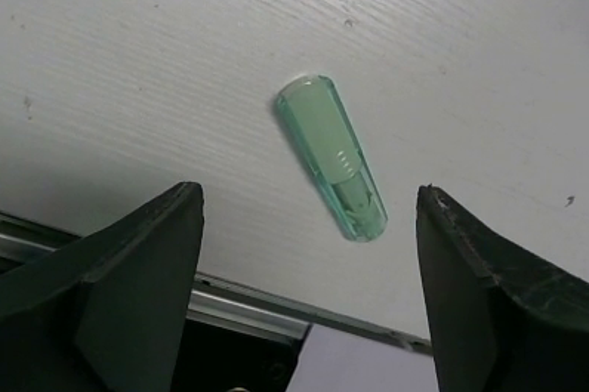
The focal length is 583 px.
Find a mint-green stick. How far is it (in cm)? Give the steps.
Position in the image: (332, 154)
Edge pixels: (294, 79), (374, 239)
Size in the image = √((374 - 294)² + (239 - 79)²) = 179 px
True size ≈ 8.7 cm
Distance from the camera = focal length · true size / size in the image = 583 · 8.7 / 179 = 28.3 cm
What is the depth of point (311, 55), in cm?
26.6
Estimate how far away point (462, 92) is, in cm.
29.2
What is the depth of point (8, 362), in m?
0.06
